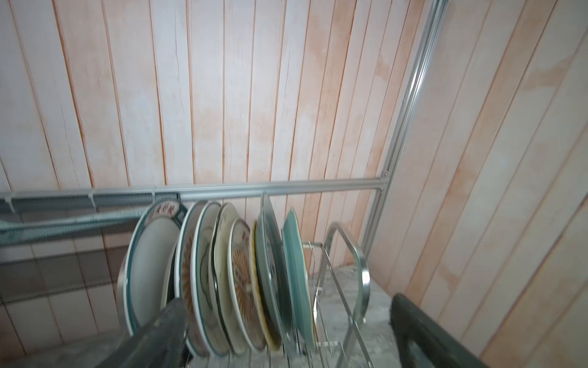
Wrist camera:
Distance from the claw tips to the lettered-rim plate @ (150, 255) is estimated at 24.1 centimetres.
